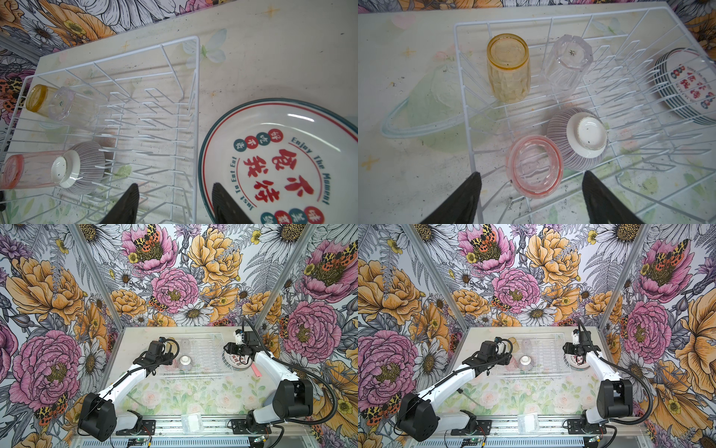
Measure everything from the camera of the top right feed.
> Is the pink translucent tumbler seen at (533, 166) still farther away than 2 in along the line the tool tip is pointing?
yes
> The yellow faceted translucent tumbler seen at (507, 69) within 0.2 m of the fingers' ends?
yes
